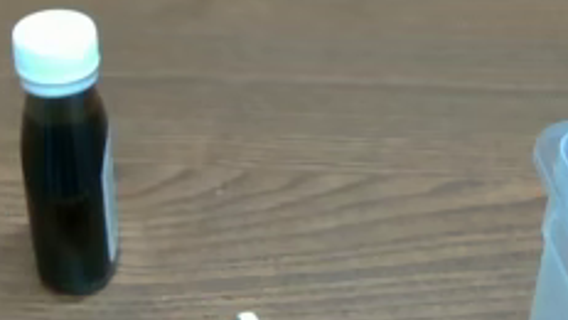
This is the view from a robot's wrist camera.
1. What's the minimum gripper opening that fits around the bottle at <70, 183>?
(A) 61 mm
(B) 31 mm
B
2. What's the depth to the bottle at <70, 183>?
(A) 139 mm
(B) 65 mm
(C) 298 mm
C
3. Is the white cap at <52, 33>'s width under 10 mm?
(A) Yes
(B) No
B
